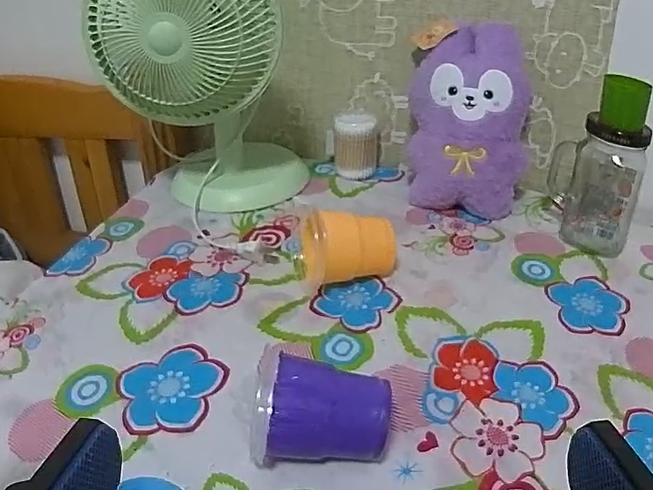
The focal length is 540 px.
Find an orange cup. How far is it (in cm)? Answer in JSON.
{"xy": [350, 245], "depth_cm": 46.0}
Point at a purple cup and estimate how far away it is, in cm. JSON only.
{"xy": [326, 405], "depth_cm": 30.7}
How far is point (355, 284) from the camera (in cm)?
49.9
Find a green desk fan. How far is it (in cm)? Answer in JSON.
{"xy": [194, 56], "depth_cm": 47.7}
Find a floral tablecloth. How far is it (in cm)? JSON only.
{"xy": [594, 373], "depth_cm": 39.9}
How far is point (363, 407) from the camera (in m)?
0.311
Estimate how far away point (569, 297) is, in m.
0.481
